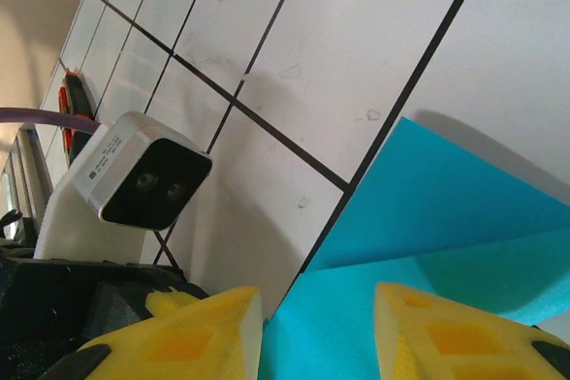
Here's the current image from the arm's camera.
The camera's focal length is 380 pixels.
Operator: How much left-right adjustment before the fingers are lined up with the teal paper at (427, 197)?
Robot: right 0.038 metres
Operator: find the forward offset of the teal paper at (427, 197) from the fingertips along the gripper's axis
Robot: 0.041 metres
